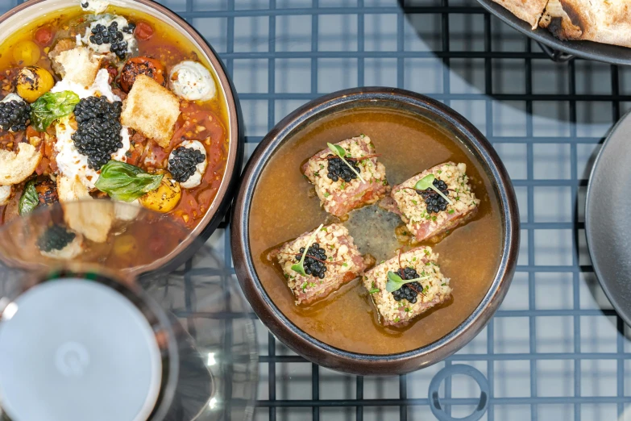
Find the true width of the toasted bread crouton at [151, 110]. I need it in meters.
0.043m
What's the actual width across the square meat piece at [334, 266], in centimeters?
4.4cm
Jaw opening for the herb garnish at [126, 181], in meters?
0.026m
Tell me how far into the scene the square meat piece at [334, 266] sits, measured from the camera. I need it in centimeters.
69.0cm
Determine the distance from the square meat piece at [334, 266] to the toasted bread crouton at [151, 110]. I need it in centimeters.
16.8cm
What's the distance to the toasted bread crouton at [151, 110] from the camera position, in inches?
27.4in
